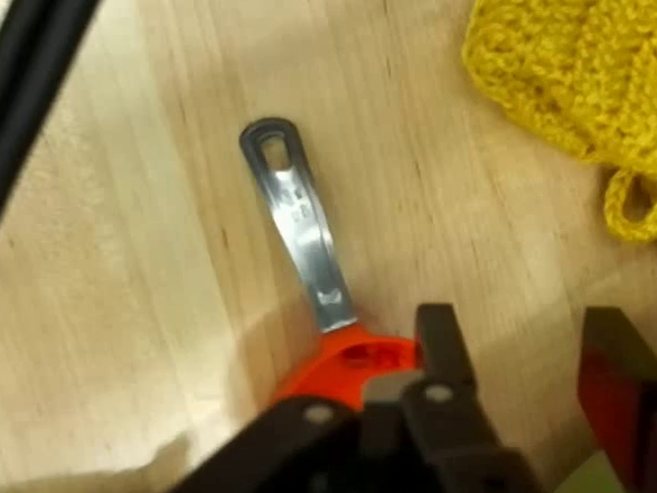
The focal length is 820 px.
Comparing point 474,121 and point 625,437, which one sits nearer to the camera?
point 625,437

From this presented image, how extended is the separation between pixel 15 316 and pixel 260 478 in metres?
0.184

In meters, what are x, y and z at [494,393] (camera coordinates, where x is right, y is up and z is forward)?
(0.065, -0.058, 0.317)

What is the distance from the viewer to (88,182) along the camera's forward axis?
268 millimetres

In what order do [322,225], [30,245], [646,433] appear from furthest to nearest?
[322,225], [30,245], [646,433]

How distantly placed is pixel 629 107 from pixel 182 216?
154 millimetres

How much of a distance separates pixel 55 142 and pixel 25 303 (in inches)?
2.02

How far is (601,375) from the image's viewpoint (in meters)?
0.159

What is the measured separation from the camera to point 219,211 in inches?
11.04

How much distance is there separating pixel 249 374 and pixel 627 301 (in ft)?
0.522

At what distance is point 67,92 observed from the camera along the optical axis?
26.4 centimetres

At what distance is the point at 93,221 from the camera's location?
269 mm

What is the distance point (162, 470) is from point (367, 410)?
0.564ft

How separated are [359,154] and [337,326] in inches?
2.44

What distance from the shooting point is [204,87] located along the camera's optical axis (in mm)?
276

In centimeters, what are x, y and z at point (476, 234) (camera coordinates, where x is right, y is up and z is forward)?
(5.6, 0.4, 30.9)

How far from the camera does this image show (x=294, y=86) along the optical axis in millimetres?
284

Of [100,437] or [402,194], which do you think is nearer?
[100,437]

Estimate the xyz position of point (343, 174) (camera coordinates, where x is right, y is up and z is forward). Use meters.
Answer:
(0.005, 0.025, 0.292)

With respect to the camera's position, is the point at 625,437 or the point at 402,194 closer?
the point at 625,437

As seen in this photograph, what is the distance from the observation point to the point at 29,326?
266 millimetres

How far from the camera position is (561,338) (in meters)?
0.324

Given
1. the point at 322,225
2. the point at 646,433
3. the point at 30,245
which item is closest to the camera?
the point at 646,433
